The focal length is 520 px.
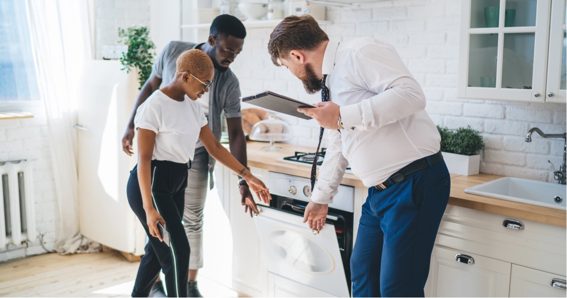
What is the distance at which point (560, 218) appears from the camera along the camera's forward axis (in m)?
1.81

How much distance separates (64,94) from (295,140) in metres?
1.69

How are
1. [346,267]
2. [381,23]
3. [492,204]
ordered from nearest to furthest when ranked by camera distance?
1. [492,204]
2. [346,267]
3. [381,23]

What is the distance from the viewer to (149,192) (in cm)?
220

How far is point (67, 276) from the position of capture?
11.2ft

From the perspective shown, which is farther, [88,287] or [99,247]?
[99,247]

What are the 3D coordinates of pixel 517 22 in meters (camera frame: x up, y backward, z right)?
(0.53, -2.17, 0.98)

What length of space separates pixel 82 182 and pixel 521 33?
3.05 metres

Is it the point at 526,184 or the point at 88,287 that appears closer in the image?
the point at 526,184

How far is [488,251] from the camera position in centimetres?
203

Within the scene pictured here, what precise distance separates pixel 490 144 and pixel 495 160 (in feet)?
0.28

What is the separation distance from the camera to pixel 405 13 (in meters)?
2.81

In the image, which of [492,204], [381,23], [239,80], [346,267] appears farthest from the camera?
[239,80]

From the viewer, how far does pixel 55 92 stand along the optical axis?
3635mm

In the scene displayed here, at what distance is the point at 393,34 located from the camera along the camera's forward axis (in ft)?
9.43

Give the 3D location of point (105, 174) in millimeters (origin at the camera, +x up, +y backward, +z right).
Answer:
(-178, -3611, -1236)

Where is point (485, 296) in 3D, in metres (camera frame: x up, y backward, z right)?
(-0.59, -2.06, 0.80)

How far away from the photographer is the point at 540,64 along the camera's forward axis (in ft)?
6.87

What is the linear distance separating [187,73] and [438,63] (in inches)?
52.2

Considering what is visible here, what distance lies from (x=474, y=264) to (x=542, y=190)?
0.59 m

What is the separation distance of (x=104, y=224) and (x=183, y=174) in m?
1.60

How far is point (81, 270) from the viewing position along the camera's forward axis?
11.5 ft

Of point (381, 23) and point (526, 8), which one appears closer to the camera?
point (526, 8)
